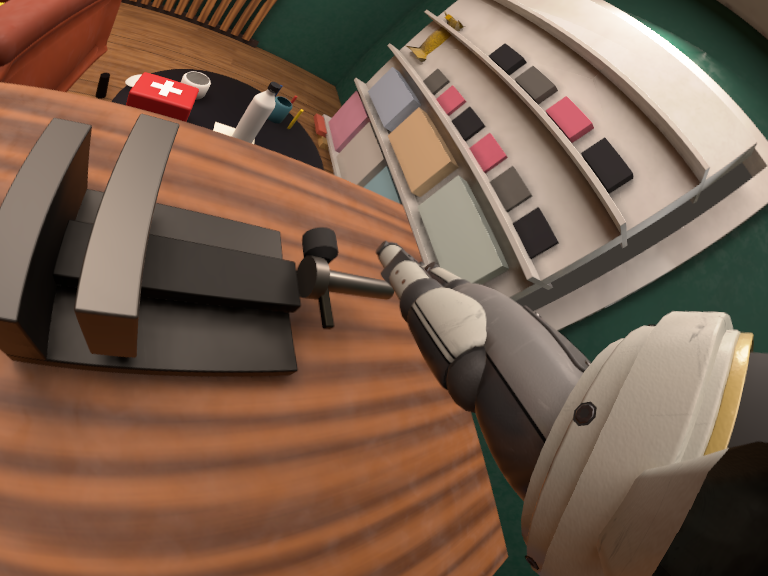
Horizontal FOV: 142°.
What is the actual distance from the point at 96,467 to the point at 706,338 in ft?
0.96

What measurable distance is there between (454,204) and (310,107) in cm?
182.9

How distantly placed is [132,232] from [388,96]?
1.93 metres

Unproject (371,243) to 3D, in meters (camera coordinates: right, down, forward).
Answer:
(-0.020, -0.070, 0.479)

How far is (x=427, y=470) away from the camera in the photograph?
13.33 inches

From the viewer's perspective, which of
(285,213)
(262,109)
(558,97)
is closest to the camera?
(285,213)

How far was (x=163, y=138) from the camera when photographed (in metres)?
0.16

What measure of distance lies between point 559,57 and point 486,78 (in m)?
0.40

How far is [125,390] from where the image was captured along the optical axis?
16.7cm

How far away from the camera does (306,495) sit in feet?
0.75

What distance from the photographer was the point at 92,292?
98mm

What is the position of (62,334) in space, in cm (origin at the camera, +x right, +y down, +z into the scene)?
(-23.0, 3.3, 13.3)

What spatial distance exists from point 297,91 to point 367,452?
9.338 ft

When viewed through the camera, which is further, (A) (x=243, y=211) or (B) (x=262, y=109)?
(B) (x=262, y=109)

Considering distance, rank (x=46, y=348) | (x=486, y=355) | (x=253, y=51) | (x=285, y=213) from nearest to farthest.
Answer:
(x=486, y=355) → (x=46, y=348) → (x=285, y=213) → (x=253, y=51)

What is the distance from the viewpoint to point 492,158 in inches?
46.82

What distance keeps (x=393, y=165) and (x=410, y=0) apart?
2.27 meters

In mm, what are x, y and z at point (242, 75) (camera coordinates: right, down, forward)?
(-1100, -1651, 1828)

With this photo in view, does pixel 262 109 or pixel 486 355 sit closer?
pixel 486 355

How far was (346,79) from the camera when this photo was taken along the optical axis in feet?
9.06

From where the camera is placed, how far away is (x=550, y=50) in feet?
3.28

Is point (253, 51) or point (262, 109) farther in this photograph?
point (253, 51)

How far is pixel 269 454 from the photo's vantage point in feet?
0.75
